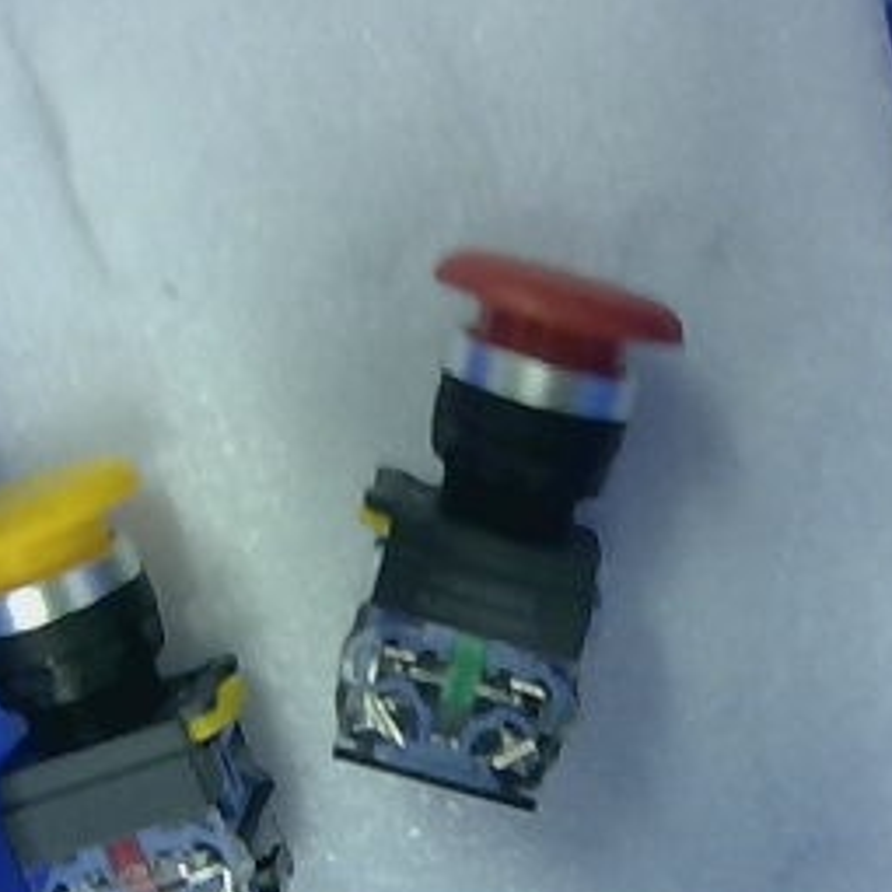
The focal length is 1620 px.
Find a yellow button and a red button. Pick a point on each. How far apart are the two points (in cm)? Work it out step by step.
Yellow button: pixel (22, 533), depth ≈ 23.5 cm
Red button: pixel (575, 323), depth ≈ 23.0 cm
Gap across the image ≈ 8.5 cm
Depth gap = 23.5 - 23.0 = 0.5 cm
Distance = √(gap across the image² + depth gap²) = √(8.5² + 0.5²) = 8.5 cm
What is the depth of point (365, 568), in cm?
27.3
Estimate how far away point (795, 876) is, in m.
0.280
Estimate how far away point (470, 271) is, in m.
0.240
